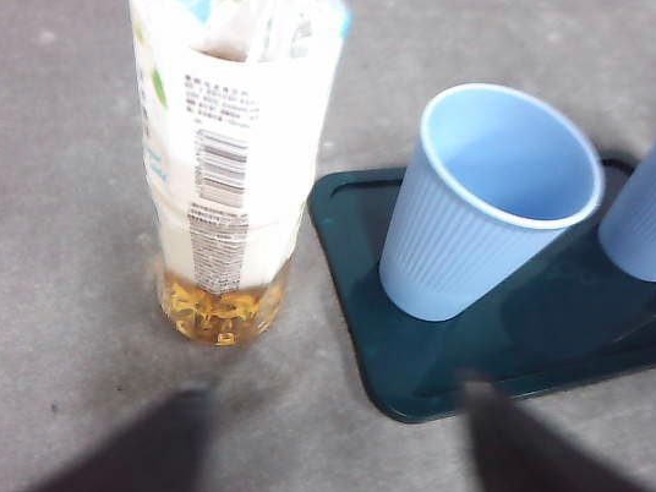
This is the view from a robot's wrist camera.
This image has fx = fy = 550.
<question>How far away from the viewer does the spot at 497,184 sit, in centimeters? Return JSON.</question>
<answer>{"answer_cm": 28.8}</answer>
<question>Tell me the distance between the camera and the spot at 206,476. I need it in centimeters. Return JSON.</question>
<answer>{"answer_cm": 24.6}</answer>
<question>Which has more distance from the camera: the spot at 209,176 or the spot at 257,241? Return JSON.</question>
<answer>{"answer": "spot at 257,241"}</answer>
